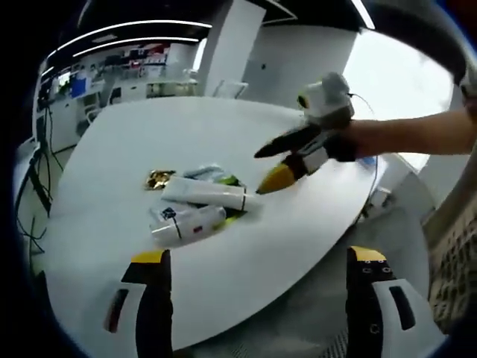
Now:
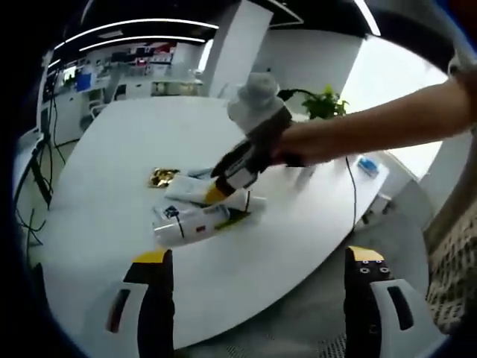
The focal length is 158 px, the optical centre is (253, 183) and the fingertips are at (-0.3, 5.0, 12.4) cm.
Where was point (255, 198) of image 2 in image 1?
[251, 197]
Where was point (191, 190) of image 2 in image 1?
[187, 191]
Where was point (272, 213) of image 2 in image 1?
[270, 211]
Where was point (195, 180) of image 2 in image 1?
[191, 181]
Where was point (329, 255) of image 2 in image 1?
[330, 249]
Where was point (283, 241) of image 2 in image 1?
[282, 238]
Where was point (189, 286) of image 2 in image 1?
[188, 286]
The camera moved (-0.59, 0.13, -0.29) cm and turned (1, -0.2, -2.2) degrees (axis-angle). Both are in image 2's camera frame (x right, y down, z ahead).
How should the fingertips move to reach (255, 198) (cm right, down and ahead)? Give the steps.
Same point in image 1: (251, 197)
Lens distortion: small
Without the rotation = (251, 197) rotated by (-1, 0.2, 2.2) degrees = (251, 200)
Parallax in x = 251 − 255 = -4 px, too small to triangulate
Depth ≈ 28.9 cm
Right of the camera = (x − centre x) × depth ÷ focal length = (255 − 253) × 28.9 ÷ 158 = 0.4 cm
Down from the camera = (y − centre y) × depth ÷ focal length = (198 − 183) × 28.9 ÷ 158 = 2.7 cm
Offset = (right, down, depth) − fingertips = (0.4, 2.7, 28.9) − (-0.3, 5.0, 12.4) = (0.7, -2.3, 16.5) cm
Would closing now pinch that exact spot? no
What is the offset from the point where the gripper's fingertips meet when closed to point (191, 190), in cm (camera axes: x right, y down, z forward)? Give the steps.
Same point in image 1: (187, 191)
Lens distortion: small
Without the rotation = (187, 191) rotated by (-1, 0.2, 2.2) degrees = (187, 191)
Parallax in x = 187 − 191 = -4 px, too small to triangulate
Depth ≈ 27.4 cm
Right of the camera ≈ -11.5 cm
Down from the camera ≈ 1.3 cm
Offset = (right, down, depth) − fingertips = (-11.5, 1.3, 27.4) − (-0.3, 5.0, 12.4) = (-11.2, -3.7, 15.0) cm
Would closing now pinch that exact spot? no
